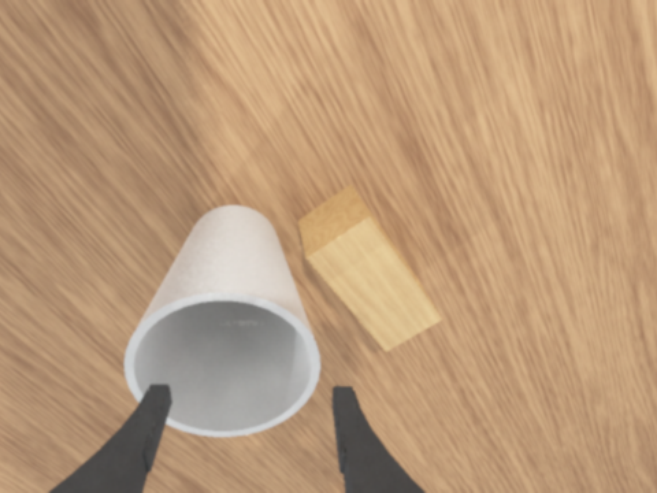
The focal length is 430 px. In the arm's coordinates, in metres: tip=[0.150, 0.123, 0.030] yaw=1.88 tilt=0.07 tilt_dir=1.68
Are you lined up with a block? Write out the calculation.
Block: pixel (366, 270)
Spot straight below the gripper: (252, 243)
Offset right in the image ≈ 0.052 m
Offset up in the image ≈ 0.003 m
Image right, in the arm's axes = (cos(yaw), sin(yaw)) = (cos(1.88), sin(1.88)) = (-0.304, 0.953)
Image up, in the arm's axes = (-sin(yaw), cos(yaw)) = (-0.953, -0.304)
Move = offset right × image right + offset up × image up = 0.052 × (-0.304, 0.953) + 0.003 × (-0.953, -0.304) = (-0.019, 0.049) m
Target = tip + move = (0.150, 0.123) + (-0.019, 0.049) = (0.131, 0.172) m
Distance to move = √((-0.019)² + 0.049²) = 0.053 m
Lined up (within 0.02 m)? 0.053 ≥ 0.02, so no
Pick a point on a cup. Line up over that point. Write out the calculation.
Cup: pixel (222, 341)
Spot straight below the gripper: (252, 243)
Offset right in the image ≈ -0.014 m
Offset up in the image ≈ -0.028 m
Image right, in the arm's axes = (cos(yaw), sin(yaw)) = (cos(1.88), sin(1.88)) = (-0.304, 0.953)
Image up, in the arm's axes = (-sin(yaw), cos(yaw)) = (-0.953, -0.304)
Move = offset right × image right + offset up × image up = -0.014 × (-0.304, 0.953) + (-0.028) × (-0.953, -0.304) = (0.031, -0.005) m
Target = tip + move = (0.150, 0.123) + (0.031, -0.005) = (0.181, 0.118) m
Distance to move = √(0.031² + (-0.005)²) = 0.031 m
Lined up to begin with (within 0.02 m)? 0.031 ≥ 0.02, so no
